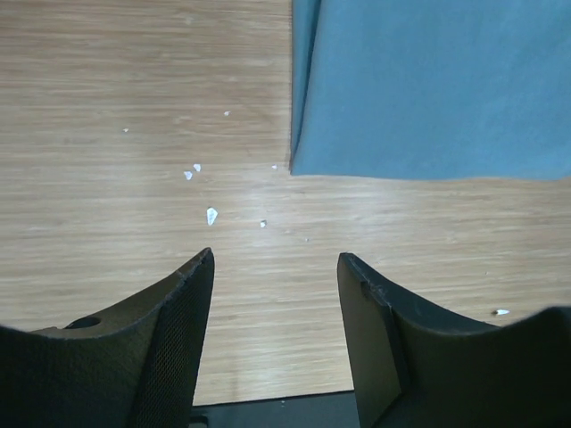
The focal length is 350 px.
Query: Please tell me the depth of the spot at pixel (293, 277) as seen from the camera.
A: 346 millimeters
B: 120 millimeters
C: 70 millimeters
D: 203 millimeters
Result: A: 346 millimeters
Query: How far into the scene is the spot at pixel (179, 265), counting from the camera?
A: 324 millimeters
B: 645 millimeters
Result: A: 324 millimeters
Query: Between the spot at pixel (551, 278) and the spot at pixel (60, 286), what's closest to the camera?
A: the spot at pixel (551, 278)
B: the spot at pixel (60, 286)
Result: B: the spot at pixel (60, 286)
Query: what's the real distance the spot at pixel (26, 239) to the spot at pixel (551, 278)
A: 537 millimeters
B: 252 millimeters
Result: A: 537 millimeters
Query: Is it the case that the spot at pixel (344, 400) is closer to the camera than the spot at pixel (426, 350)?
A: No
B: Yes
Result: A: No
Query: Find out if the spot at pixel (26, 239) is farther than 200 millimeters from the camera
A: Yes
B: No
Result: A: Yes
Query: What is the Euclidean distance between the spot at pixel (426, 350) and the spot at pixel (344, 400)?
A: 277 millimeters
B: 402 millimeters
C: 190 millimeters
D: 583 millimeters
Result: B: 402 millimeters
